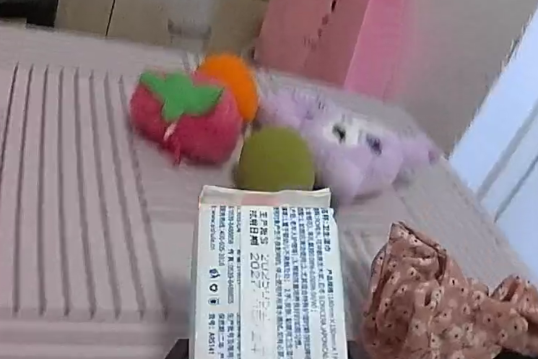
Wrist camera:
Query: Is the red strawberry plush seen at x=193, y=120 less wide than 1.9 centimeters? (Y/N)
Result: N.
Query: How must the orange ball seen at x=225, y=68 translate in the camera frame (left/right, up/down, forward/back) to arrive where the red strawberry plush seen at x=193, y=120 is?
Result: Left: 1.4 centimeters; down: 4.3 centimeters; back: 4.8 centimeters.
